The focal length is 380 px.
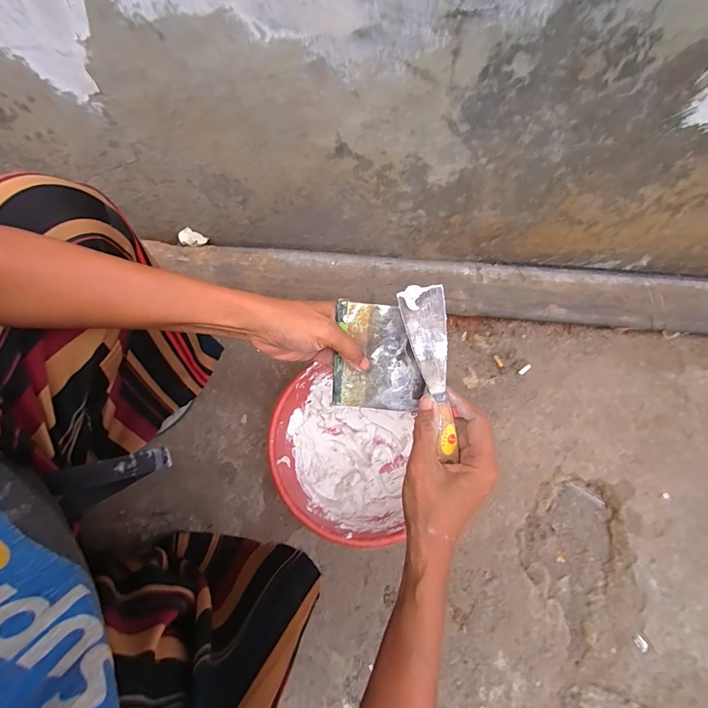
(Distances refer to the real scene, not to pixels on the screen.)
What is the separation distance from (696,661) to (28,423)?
0.86 metres

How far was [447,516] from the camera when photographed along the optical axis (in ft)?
0.95

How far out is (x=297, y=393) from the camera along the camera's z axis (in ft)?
1.82

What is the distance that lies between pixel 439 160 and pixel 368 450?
0.41m

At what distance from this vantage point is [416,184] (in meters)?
0.48

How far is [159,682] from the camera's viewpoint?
9.14 inches

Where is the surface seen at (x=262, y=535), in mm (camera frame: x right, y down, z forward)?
(-136, 269, 565)

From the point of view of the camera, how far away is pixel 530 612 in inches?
21.09

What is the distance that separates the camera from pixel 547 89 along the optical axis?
357 millimetres

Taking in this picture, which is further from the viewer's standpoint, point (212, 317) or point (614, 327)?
point (614, 327)

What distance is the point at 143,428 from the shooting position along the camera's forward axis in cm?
56.9

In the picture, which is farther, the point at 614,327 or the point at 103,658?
the point at 614,327

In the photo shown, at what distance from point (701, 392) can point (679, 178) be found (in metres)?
0.39

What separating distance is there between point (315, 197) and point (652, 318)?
55.7cm

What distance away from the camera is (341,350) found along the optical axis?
1.058 feet

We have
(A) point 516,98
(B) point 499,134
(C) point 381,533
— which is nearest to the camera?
(A) point 516,98

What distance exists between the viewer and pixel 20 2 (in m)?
0.32

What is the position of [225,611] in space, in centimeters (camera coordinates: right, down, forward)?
(-13.8, 27.9, 41.2)

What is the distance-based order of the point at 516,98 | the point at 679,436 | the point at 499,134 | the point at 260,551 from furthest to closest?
the point at 679,436, the point at 260,551, the point at 499,134, the point at 516,98

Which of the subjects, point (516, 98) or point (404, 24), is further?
point (516, 98)

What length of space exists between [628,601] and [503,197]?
0.59 metres

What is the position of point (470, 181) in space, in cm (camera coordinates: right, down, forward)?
(14.4, -21.4, 47.2)

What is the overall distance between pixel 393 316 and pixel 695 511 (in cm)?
61.9
